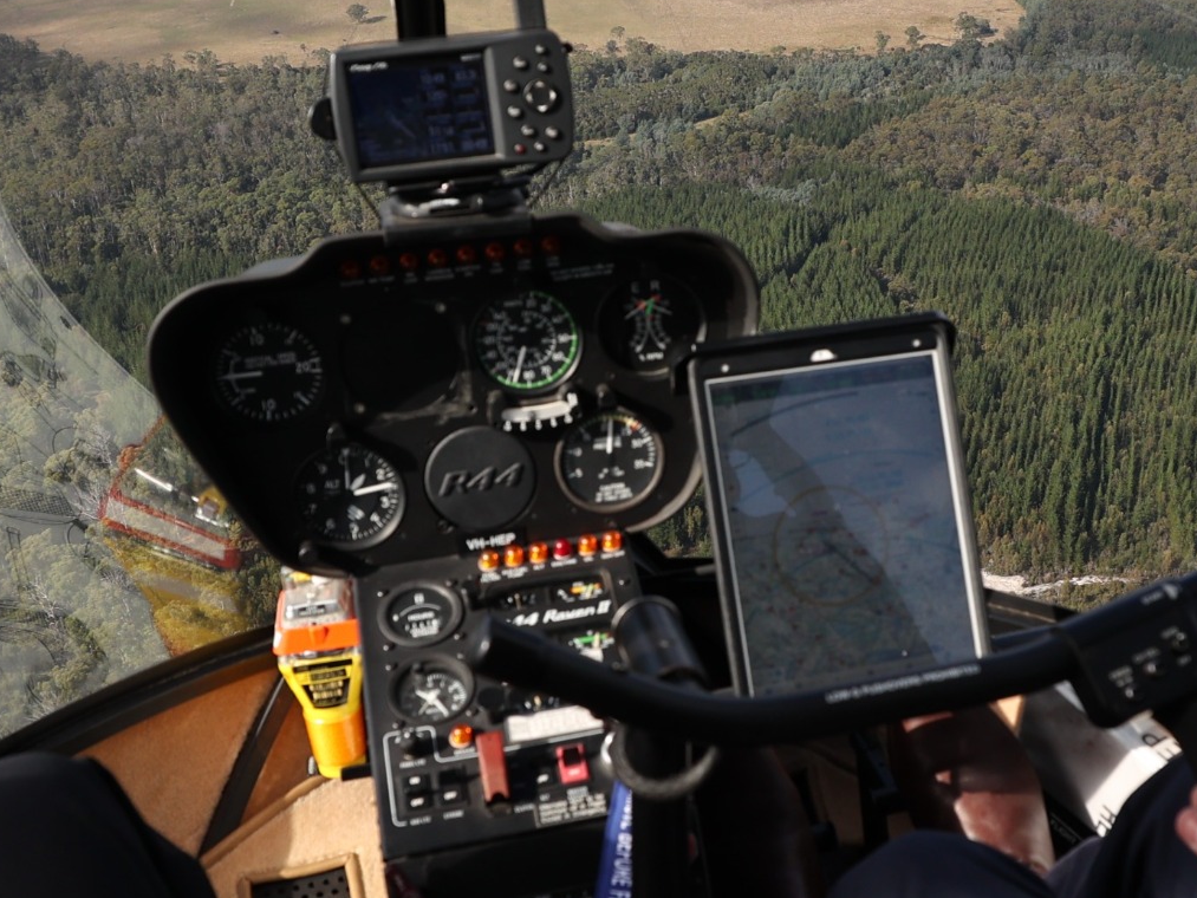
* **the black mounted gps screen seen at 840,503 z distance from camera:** 937 millimeters
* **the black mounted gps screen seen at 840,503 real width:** 129 millimeters
